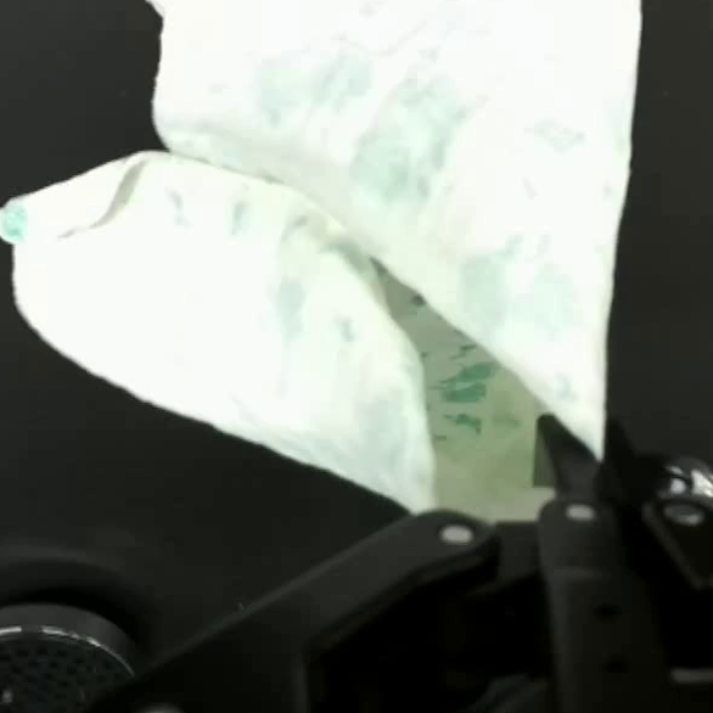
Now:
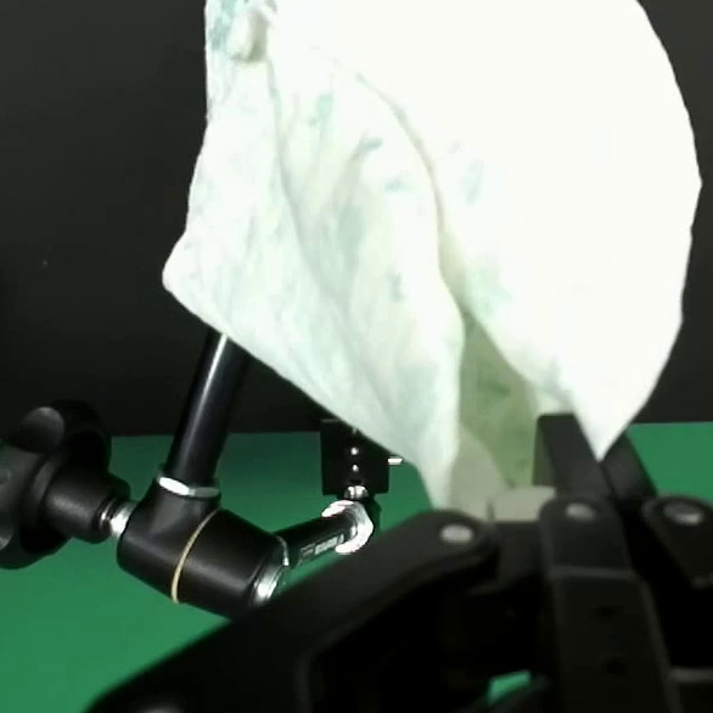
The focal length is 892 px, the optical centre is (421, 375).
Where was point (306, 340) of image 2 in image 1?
moved
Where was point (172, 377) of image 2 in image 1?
hidden
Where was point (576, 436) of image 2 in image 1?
on the gripper
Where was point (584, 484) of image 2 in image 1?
on the gripper
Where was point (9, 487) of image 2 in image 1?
out of view
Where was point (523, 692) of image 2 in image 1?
on the gripper
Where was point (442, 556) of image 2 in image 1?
on the gripper
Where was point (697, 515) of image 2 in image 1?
on the gripper
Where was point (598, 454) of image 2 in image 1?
on the gripper
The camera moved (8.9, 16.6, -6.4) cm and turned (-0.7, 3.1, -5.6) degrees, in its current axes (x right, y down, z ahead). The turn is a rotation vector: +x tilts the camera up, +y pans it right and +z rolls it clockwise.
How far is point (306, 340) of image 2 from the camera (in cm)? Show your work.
Same point in image 1: it moved, so can't triangulate
Estimated depth ≈ 20.0 cm
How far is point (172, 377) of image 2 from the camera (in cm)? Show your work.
Same point in image 1: hidden, so can't triangulate
Estimated depth ≈ 56.1 cm
